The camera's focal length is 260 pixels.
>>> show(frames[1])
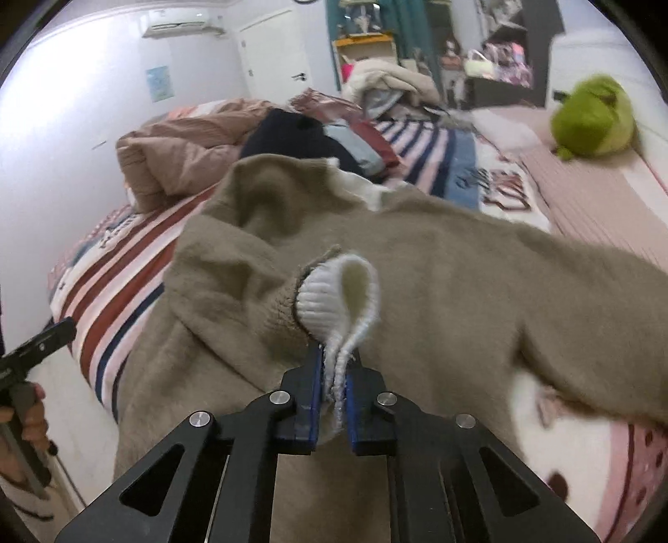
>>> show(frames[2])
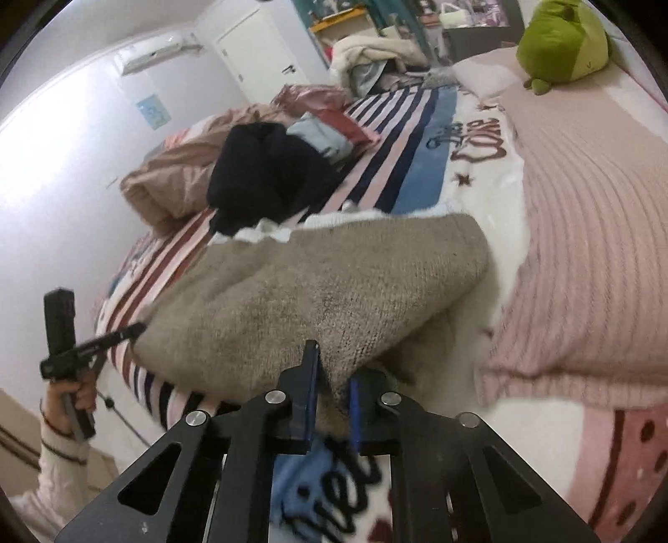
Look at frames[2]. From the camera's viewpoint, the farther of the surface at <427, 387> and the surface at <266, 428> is the surface at <427, 387>.
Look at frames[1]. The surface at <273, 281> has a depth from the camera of 220 mm.
